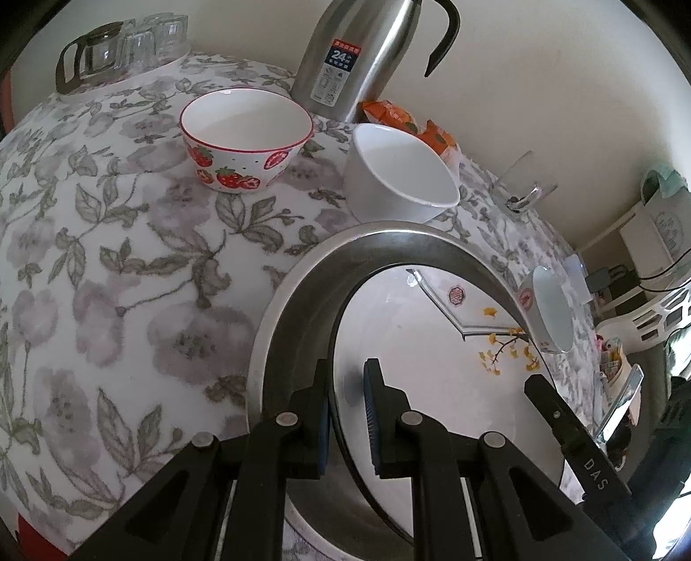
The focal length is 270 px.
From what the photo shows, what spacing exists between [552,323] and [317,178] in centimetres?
34.5

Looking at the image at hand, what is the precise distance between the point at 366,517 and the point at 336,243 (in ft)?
0.488

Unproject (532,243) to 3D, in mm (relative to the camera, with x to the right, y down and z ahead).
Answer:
(343, -74, 414)

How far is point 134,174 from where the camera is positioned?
0.182 meters

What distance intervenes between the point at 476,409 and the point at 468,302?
0.078m

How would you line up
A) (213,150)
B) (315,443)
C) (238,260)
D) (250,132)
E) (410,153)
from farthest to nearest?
1. (410,153)
2. (250,132)
3. (238,260)
4. (213,150)
5. (315,443)

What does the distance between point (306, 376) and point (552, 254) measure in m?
0.572

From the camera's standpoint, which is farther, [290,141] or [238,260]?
[290,141]

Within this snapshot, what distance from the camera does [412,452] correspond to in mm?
65

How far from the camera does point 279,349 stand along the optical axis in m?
0.121

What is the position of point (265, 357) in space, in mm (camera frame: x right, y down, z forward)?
(-36, 34, 113)

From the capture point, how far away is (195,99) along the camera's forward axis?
0.173 metres

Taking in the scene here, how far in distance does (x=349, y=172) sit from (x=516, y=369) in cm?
22.1

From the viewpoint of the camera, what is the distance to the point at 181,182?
199mm

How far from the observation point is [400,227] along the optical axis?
173 millimetres

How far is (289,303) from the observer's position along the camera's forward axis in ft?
0.424

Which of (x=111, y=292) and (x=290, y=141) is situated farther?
(x=290, y=141)

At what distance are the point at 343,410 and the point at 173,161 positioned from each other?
258 millimetres

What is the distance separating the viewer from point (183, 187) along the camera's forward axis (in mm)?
198

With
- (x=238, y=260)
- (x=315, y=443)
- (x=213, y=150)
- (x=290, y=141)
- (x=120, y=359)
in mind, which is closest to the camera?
(x=315, y=443)

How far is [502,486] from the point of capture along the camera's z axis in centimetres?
4.5

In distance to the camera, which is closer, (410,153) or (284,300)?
(284,300)

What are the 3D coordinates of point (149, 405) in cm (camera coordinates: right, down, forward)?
(-12.2, 7.5, 12.2)
